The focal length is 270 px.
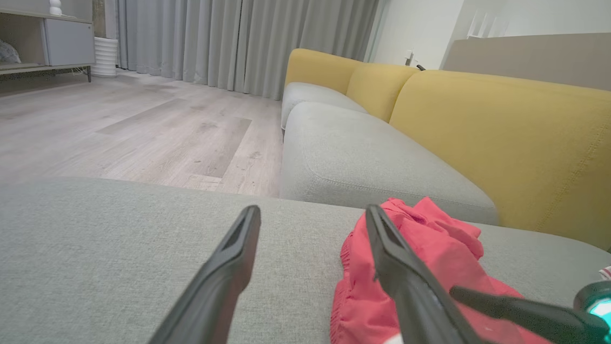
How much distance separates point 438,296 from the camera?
0.064 metres

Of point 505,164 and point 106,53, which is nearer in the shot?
point 505,164

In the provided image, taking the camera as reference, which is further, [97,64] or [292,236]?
[97,64]

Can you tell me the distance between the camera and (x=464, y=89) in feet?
3.359

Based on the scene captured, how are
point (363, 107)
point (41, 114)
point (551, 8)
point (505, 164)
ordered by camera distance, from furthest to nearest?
point (363, 107) > point (41, 114) > point (551, 8) > point (505, 164)

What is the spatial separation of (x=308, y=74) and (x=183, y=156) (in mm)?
1860

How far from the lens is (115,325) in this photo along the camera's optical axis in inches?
6.65

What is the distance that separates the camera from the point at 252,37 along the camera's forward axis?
10.814ft

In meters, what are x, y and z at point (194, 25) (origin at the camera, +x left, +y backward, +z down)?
(1.294, -3.205, -1.712)

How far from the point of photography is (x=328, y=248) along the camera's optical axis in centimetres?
28.9

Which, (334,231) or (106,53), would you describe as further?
(106,53)

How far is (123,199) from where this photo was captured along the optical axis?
31.9 centimetres

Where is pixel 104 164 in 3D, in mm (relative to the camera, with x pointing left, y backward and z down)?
(842, -1108, -31)

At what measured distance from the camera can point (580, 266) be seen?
0.376m

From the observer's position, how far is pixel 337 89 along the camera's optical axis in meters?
2.743

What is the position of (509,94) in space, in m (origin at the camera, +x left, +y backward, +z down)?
(-0.641, -0.822, -0.246)

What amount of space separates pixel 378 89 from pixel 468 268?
5.959 feet

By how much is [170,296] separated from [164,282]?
1.6cm

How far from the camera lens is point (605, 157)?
0.552 meters

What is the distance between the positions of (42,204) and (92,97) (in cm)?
218.9

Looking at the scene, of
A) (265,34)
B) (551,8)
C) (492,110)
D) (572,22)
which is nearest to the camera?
(492,110)

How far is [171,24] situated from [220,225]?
3686 millimetres

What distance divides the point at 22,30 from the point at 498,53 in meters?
2.925
